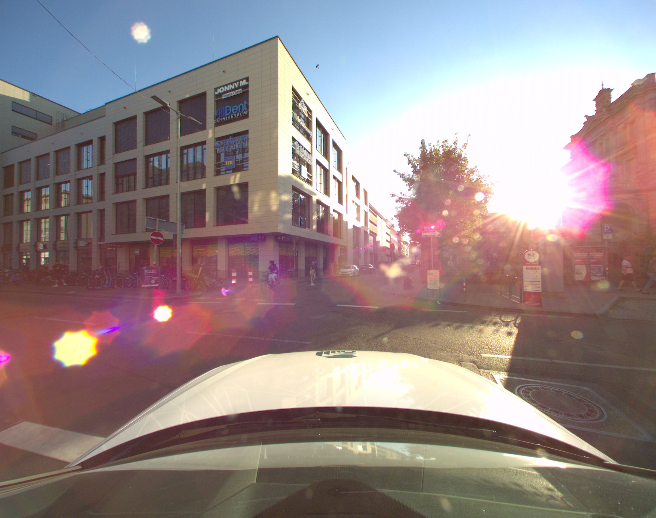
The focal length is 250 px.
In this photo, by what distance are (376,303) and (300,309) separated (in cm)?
309

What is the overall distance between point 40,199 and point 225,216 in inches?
986

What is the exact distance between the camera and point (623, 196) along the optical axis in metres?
23.7

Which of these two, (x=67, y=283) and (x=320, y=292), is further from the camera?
(x=67, y=283)

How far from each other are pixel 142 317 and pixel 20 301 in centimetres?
884

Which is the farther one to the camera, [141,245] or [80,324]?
[141,245]

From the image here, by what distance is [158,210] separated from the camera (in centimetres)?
5698

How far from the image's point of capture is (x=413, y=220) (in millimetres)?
17232

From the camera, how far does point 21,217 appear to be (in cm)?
3644

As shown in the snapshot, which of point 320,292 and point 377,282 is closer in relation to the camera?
point 320,292

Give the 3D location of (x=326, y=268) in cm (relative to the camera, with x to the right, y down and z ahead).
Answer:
(-83, 141, 3236)

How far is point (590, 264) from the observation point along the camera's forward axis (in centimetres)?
1367

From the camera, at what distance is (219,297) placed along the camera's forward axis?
1097 centimetres

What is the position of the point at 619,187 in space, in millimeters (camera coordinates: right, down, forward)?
(27952, -6712, 23897)

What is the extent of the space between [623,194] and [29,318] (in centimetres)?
4132

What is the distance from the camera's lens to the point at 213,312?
7625 mm

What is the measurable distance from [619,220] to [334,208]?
101ft

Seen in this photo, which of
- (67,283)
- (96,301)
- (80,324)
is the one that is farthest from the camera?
(67,283)

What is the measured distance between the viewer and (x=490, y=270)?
52.5ft

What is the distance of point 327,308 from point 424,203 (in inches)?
505

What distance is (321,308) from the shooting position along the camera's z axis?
826cm

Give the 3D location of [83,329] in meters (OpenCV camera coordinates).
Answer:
(-6.03, 1.73, 5.94)

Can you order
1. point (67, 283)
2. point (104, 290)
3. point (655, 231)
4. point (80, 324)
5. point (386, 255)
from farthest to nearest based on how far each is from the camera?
1. point (386, 255)
2. point (655, 231)
3. point (67, 283)
4. point (104, 290)
5. point (80, 324)
